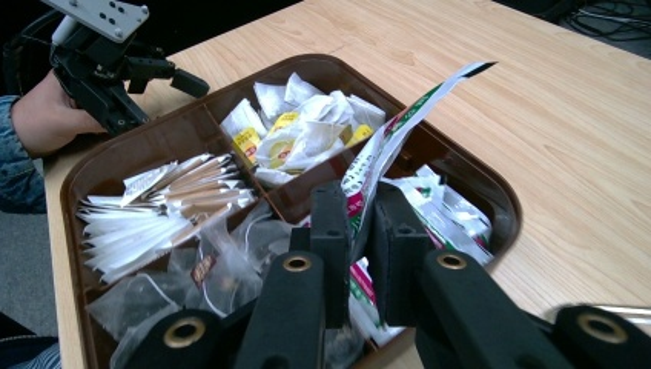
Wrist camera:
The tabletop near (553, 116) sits 32 centimetres from the camera.
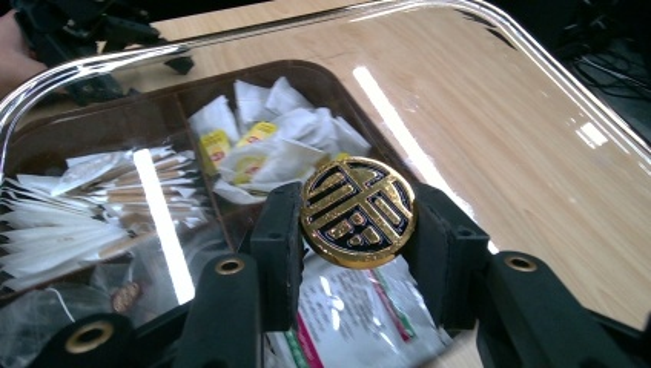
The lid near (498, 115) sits 36 centimetres from the camera.
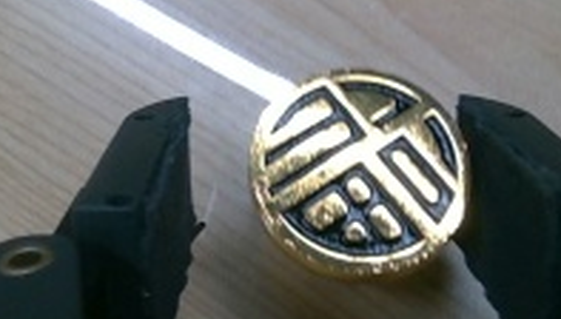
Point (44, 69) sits 13 centimetres from the camera.
